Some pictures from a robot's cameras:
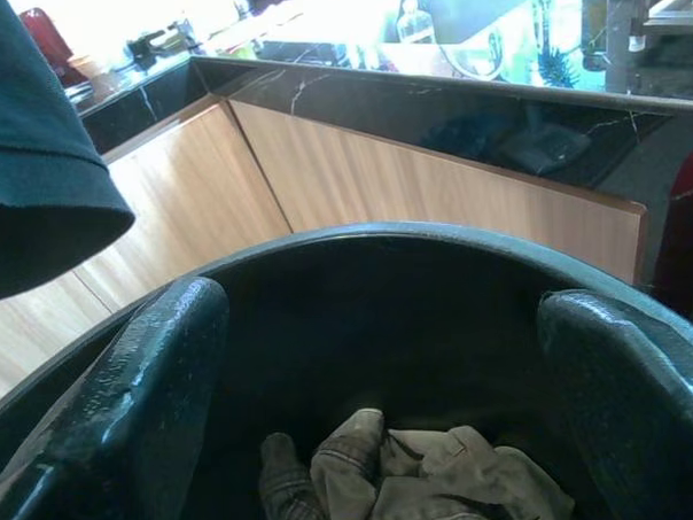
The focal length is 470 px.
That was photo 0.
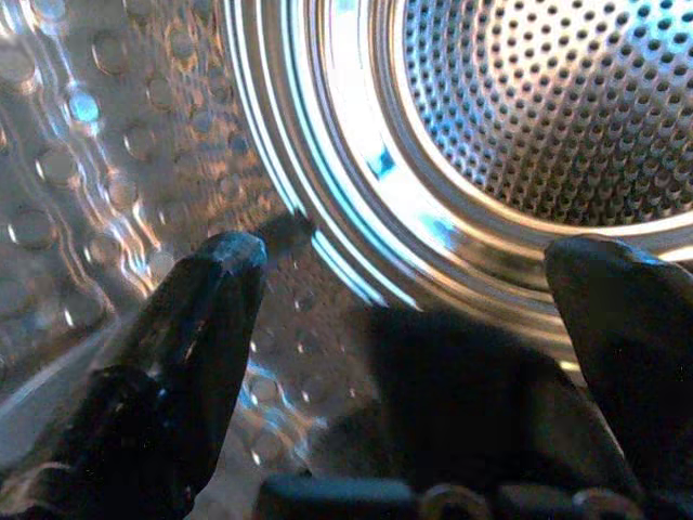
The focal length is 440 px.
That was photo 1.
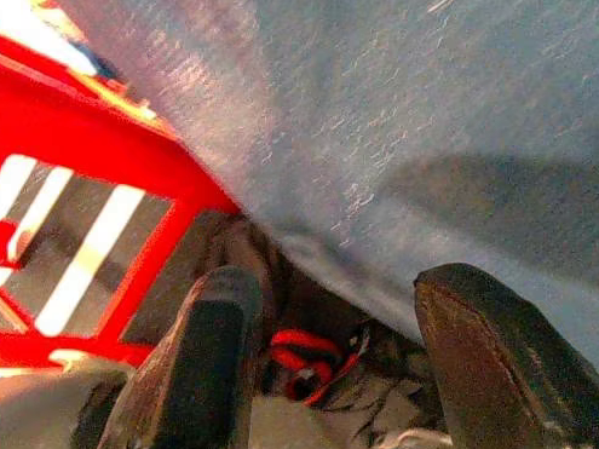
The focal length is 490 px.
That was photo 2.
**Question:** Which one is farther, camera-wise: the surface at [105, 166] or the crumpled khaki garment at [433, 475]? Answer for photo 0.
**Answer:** The crumpled khaki garment at [433, 475].

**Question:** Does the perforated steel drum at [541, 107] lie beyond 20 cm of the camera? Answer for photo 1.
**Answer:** Yes.

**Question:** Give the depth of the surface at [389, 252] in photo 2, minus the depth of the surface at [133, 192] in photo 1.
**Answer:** -11 cm.

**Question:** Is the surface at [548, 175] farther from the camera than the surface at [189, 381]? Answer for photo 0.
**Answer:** Yes.

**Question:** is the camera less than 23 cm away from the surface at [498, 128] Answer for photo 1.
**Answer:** No.

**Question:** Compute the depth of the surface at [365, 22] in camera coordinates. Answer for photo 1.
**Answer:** 40 cm.

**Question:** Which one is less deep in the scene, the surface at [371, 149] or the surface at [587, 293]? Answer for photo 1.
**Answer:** The surface at [587, 293].

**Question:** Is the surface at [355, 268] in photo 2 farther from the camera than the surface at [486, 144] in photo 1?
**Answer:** No.

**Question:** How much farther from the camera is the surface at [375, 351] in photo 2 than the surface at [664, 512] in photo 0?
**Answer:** 59 cm.

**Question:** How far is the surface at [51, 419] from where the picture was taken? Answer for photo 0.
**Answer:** 6 cm.

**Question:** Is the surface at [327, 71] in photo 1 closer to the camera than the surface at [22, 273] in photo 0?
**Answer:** No.

